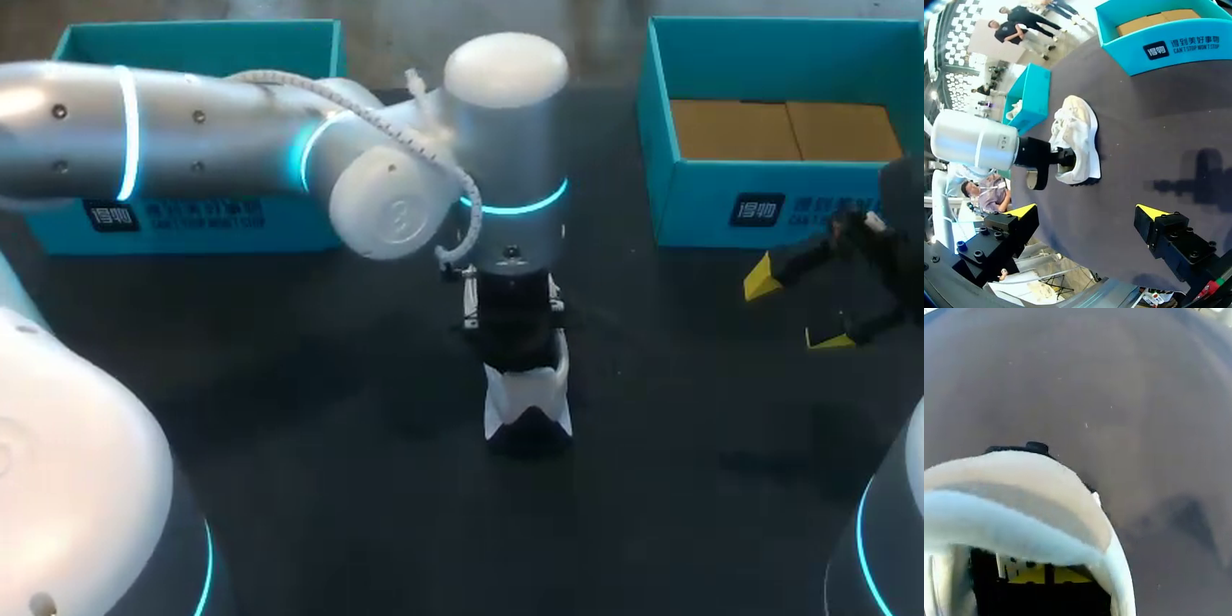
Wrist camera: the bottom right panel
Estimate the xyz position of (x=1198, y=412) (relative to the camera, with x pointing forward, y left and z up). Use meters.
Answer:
(0.173, -0.127, 0.054)

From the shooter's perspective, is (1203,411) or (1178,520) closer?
(1178,520)

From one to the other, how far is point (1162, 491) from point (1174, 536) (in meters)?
0.038

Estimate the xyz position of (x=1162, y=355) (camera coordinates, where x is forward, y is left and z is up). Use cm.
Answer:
(19.1, -10.2, 12.6)

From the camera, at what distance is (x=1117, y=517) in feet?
0.455

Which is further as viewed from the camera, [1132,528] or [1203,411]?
[1203,411]

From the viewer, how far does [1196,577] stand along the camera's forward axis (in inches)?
5.09

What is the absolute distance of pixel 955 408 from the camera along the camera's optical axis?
0.154 metres

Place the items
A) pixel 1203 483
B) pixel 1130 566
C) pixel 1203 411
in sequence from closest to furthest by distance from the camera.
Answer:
pixel 1130 566 → pixel 1203 483 → pixel 1203 411

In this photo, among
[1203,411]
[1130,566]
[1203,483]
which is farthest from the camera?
[1203,411]

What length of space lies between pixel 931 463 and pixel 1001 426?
7.4 cm

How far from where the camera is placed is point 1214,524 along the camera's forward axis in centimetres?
14.3

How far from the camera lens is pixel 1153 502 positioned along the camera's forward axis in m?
0.144

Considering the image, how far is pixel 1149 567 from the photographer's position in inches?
5.12

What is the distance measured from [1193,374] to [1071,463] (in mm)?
188

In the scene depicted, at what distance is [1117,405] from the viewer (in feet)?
0.539

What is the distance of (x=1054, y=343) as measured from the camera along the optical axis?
181mm

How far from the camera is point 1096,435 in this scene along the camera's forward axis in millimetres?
155

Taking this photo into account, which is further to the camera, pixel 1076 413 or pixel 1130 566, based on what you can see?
pixel 1076 413

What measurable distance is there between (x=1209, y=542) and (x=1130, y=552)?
0.270 feet

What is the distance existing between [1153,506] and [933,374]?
264 millimetres

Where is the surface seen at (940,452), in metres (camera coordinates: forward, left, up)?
(0.142, 0.120, 0.012)
